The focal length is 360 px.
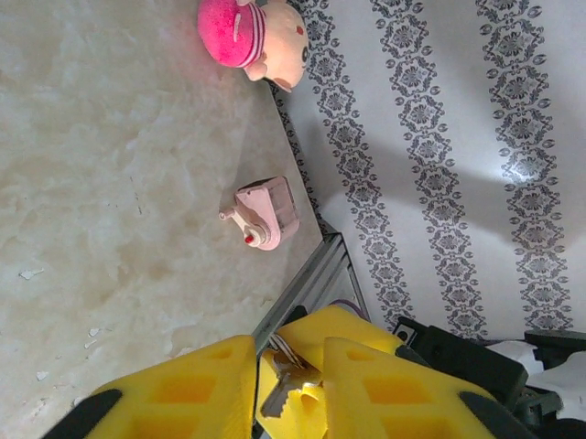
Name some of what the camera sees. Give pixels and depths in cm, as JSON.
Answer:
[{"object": "pink-capped doll", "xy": [252, 37], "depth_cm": 45.0}, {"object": "pink toy", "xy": [266, 215], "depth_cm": 46.4}]

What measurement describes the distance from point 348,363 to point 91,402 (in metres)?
0.048

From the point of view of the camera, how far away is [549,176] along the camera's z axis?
0.533m

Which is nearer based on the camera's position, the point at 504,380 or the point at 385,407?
the point at 385,407

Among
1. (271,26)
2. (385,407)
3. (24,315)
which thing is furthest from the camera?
(271,26)

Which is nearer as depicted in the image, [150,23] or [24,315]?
[24,315]

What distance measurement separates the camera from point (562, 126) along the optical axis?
0.500 metres

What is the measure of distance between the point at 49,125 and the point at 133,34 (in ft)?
0.486

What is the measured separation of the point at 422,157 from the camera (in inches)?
23.78

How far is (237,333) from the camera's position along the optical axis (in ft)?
1.501

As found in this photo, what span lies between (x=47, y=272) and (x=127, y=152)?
0.445 feet

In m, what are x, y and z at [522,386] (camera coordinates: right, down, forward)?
(0.093, 0.065, 0.140)

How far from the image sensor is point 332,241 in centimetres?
71.5

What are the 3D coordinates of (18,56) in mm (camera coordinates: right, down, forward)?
(-215, -133, 286)

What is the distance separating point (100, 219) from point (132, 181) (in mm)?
52

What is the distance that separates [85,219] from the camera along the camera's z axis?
0.316 m

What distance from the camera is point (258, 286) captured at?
50.3cm

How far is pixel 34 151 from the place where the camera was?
0.287 metres
